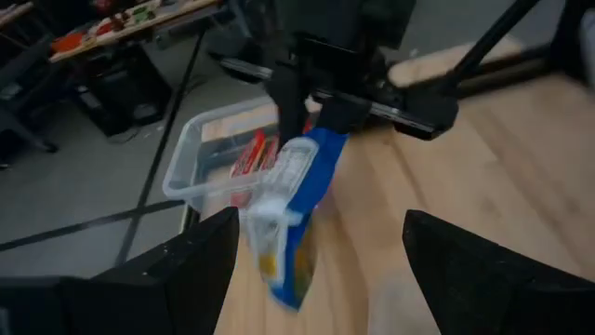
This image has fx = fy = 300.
**Question:** How far sideways must you move the gripper to be aligned with the blue packet located at column 293, row 209, in cm?
**Answer:** Laterally, the blue packet located at column 293, row 209 lies away from the gripper tips by 1.4 cm left.

**Question:** What's the approach-axis offset to the blue packet located at column 293, row 209 from the fingertips, in cm?
**Answer:** The remaining forward travel before the fingers are even with the blue packet located at column 293, row 209 is 7.2 cm.

